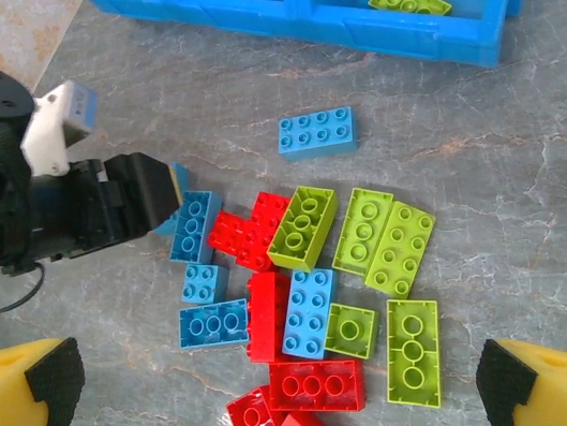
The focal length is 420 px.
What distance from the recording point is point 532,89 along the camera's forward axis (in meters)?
0.30

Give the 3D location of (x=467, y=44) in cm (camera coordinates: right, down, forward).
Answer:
(12.5, -11.4, 28.1)

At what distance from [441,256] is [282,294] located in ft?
0.39

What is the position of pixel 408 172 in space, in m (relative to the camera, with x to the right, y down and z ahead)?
(0.097, -0.032, 0.325)

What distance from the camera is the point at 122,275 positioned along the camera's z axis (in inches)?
16.27

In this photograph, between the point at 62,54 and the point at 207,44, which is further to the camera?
the point at 62,54

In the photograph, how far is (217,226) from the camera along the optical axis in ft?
1.18

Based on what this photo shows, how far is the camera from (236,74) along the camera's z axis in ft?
1.39

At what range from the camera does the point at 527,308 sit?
27.0 cm

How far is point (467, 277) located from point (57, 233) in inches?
10.92

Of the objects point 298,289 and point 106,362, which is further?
point 106,362

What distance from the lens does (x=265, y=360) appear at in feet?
0.98

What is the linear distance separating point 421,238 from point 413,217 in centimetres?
1.6

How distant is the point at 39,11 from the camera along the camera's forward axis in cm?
61.1

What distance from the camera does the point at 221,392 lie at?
340 millimetres

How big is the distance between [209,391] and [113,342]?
0.12 meters

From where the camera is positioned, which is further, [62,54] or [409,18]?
[62,54]
